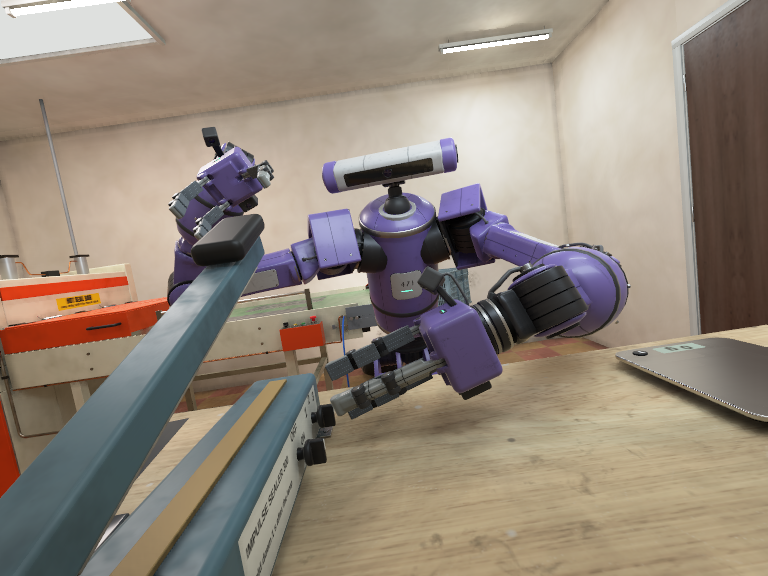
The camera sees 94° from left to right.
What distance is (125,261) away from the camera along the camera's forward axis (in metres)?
3.43

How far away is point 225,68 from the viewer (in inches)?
105.11

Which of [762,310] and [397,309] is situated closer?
[397,309]

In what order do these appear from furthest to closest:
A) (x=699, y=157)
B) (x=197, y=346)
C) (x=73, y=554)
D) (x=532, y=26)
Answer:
(x=532, y=26), (x=699, y=157), (x=197, y=346), (x=73, y=554)

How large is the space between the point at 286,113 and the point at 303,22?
112.0 centimetres

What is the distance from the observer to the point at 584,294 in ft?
1.43

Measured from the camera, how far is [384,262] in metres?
0.99

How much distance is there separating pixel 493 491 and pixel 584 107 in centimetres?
350.2

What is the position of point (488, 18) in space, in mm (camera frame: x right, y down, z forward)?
(732, -1889, 2531)

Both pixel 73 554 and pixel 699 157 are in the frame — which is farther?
pixel 699 157

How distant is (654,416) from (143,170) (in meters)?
4.08

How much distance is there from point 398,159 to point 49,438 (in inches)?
98.42

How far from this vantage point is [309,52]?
8.607ft

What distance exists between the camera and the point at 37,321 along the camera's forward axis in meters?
2.02

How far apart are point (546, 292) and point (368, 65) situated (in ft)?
10.27

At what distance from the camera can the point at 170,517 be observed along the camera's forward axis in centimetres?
21.8

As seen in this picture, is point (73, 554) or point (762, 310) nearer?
point (73, 554)

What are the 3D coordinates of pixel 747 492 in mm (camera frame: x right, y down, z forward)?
(268, 151, 266)

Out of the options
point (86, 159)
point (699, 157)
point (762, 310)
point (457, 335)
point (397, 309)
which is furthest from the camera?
point (86, 159)

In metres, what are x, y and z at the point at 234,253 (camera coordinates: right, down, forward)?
(-0.136, -0.031, 0.329)

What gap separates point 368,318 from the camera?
185.0 centimetres

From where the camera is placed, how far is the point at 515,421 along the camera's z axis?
1.358 feet

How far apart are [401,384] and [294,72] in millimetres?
3156
